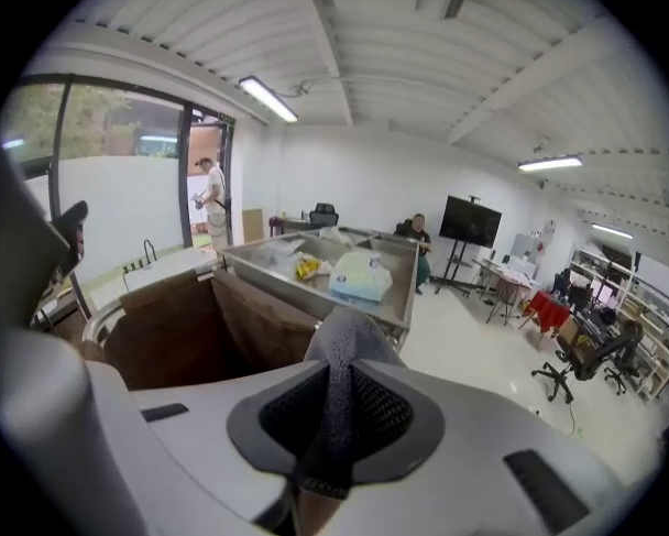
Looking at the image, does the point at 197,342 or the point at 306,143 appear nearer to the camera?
the point at 197,342

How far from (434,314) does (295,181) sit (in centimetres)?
355.7

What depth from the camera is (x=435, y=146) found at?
2.452 m

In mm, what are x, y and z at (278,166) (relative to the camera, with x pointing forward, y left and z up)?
(3072, 1165, 2107)

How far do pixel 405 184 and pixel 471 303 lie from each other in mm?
2616

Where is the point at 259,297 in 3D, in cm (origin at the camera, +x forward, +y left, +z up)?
(27.8, 13.4, -5.2)

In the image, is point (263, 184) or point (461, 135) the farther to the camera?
point (263, 184)

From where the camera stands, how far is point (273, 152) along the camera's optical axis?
2876mm

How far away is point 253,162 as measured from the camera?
2674 mm

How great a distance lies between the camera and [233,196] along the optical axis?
104.98 inches

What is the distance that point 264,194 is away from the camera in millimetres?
3207

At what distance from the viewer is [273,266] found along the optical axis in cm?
44.0

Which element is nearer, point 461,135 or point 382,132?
point 461,135

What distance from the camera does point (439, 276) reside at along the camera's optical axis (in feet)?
10.812

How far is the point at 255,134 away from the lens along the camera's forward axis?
2457mm

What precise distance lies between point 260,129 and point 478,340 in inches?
198.73

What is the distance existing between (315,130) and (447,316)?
4112mm

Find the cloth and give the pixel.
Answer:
[343,345]
